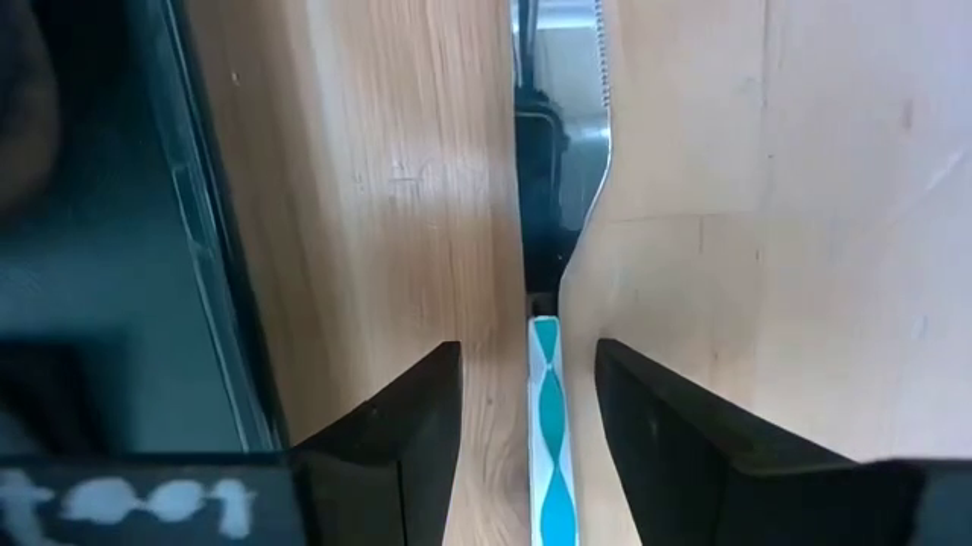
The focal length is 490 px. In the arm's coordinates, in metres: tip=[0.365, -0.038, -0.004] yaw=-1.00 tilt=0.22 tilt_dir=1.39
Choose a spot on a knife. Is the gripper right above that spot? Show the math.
Knife: pixel (550, 442)
Where the gripper would land: (538, 348)
Error right in the picture ≈ 0.003 m
Error up in the picture ≈ -0.025 m
Picture right, in the arm's axes = (cos(yaw), sin(yaw)) = (cos(-1.00), sin(-1.00)) = (0.540, -0.841)
Picture up, in the arm's axes = (-sin(yaw), cos(yaw)) = (0.841, 0.540)
Move = error right × picture right + error up × picture up = 0.003 × (0.540, -0.841) + (-0.025) × (0.841, 0.540) = (-0.019, -0.016) m
Goal = tip + move = (0.365, -0.038) + (-0.019, -0.016) = (0.346, -0.054) m
Length of the move = √((-0.019)² + (-0.016)²) = 0.025 m
Lined up (within 0.02 m)? 0.025 ≥ 0.02, so no
